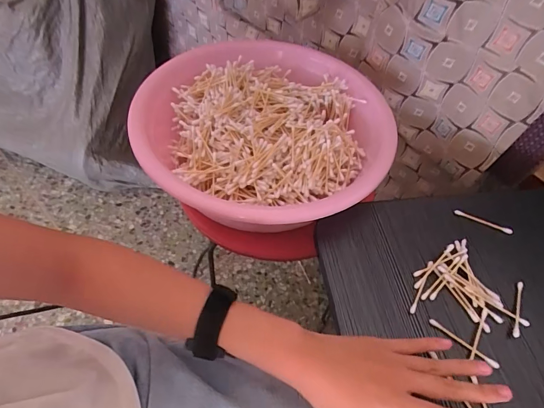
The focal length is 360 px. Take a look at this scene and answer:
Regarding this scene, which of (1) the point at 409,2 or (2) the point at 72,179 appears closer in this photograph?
(1) the point at 409,2

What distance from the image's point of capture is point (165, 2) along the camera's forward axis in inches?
38.38

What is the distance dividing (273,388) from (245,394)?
0.028 meters

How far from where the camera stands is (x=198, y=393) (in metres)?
0.357

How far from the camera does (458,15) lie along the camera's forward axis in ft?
1.560

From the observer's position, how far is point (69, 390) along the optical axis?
32.4cm

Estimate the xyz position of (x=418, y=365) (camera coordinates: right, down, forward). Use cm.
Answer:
(12.5, 13.8, 30.7)

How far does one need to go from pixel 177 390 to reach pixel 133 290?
0.438 ft

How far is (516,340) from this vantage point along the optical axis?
1.186ft

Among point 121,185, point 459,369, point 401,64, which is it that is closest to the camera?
point 459,369

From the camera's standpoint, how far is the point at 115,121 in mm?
935

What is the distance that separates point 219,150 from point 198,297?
0.206 meters

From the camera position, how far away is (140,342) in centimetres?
40.9

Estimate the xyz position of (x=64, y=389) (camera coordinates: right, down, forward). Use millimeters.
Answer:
(-186, 167, 323)

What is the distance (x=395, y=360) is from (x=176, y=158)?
1.217ft

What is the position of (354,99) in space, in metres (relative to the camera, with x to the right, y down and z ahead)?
(0.122, -0.155, 0.533)

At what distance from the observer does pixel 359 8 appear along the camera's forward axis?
2.052 feet

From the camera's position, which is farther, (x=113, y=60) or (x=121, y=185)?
(x=121, y=185)

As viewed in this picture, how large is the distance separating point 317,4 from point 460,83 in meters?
0.266

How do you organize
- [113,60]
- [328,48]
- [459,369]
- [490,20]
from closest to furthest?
[459,369], [490,20], [328,48], [113,60]

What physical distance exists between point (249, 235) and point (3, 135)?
0.849 metres

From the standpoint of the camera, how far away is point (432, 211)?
45.7 centimetres
